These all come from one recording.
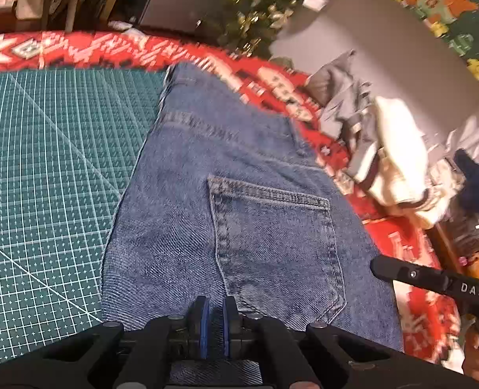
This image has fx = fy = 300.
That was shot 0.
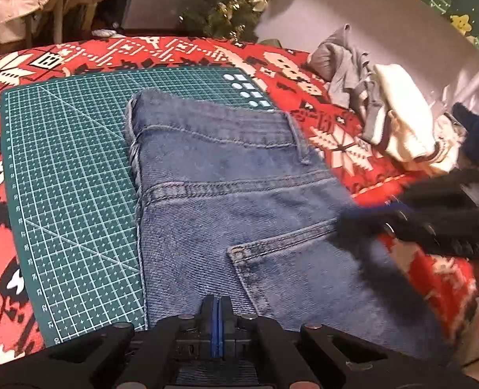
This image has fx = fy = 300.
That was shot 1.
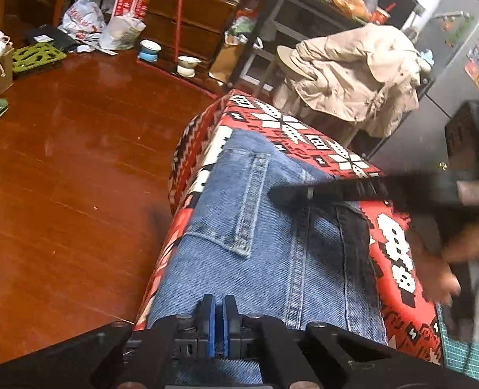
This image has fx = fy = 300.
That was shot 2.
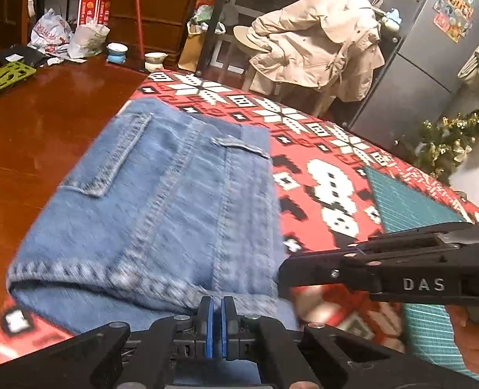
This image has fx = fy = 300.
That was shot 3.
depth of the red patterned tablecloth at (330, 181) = 367 mm
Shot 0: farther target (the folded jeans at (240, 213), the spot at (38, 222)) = the folded jeans at (240, 213)
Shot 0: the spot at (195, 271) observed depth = 172 mm
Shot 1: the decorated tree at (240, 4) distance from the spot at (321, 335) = 1500 mm
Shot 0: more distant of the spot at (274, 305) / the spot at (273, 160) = the spot at (273, 160)
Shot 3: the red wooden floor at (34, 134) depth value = 953 mm
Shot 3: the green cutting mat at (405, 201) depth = 414 mm
